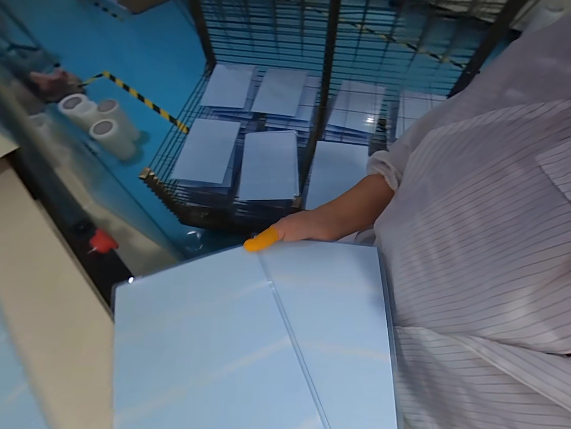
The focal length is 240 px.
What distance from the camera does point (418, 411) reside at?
0.244 m

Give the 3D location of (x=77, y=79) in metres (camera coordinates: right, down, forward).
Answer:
(-1.687, -1.090, 1.971)

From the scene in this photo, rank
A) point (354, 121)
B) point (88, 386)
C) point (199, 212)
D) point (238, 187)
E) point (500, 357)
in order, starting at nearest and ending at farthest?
1. point (500, 357)
2. point (88, 386)
3. point (238, 187)
4. point (354, 121)
5. point (199, 212)

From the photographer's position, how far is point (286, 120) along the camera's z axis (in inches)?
36.40

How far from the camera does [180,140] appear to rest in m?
0.930

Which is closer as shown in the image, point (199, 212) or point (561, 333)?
point (561, 333)

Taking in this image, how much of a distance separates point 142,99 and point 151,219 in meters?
1.142

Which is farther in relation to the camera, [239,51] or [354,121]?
[239,51]

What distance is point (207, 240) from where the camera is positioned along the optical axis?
50.21 inches

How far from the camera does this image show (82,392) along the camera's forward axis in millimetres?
248

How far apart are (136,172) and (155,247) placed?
106.2 centimetres

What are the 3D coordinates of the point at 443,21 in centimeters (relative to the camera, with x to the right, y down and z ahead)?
(51.8, -63.1, 79.5)

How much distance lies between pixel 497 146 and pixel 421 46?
3.074 feet

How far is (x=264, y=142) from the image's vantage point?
2.812ft

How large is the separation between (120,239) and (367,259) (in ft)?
1.884

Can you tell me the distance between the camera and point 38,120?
142.2 cm

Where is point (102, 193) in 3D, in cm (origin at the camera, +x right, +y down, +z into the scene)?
(-84.9, -9.6, 112.5)

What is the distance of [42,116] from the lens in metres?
1.431

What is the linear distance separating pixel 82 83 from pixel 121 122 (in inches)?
40.28

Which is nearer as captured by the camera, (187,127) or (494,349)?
(494,349)

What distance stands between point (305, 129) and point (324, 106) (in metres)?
0.124

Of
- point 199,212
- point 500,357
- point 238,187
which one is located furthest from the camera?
point 199,212

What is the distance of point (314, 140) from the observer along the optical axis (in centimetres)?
98.9
